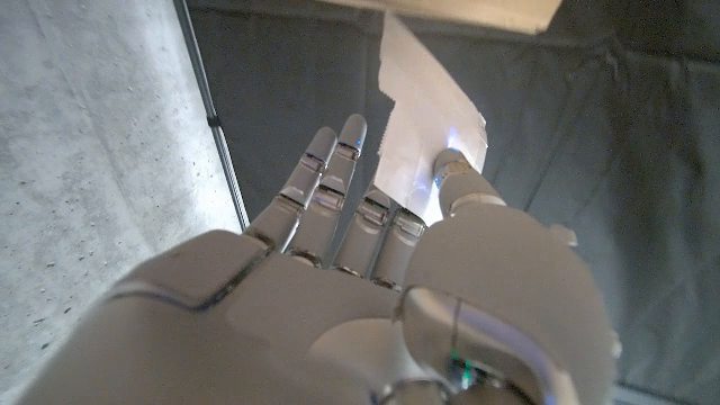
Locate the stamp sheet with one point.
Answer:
(422, 107)

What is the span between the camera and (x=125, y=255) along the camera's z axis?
55.2cm

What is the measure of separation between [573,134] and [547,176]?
3.20 inches

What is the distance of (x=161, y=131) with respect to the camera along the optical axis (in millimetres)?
578

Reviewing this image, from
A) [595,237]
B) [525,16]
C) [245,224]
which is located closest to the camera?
[525,16]

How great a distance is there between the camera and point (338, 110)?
0.535m

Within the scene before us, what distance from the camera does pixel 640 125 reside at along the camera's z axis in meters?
0.447

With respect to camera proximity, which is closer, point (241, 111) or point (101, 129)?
point (101, 129)

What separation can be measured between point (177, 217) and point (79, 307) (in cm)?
25.0

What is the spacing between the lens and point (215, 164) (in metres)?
0.754

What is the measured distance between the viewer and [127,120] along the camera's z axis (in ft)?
1.650

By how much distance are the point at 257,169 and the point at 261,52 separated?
0.274 metres

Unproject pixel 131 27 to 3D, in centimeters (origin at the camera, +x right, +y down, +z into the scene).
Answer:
(-44.3, -32.3, 47.5)

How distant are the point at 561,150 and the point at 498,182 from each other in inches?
4.71

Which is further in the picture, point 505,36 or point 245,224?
point 245,224

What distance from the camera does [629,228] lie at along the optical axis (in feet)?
1.763

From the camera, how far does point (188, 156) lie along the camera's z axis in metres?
0.666

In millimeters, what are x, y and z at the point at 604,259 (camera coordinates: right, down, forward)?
(559, 103, 582)
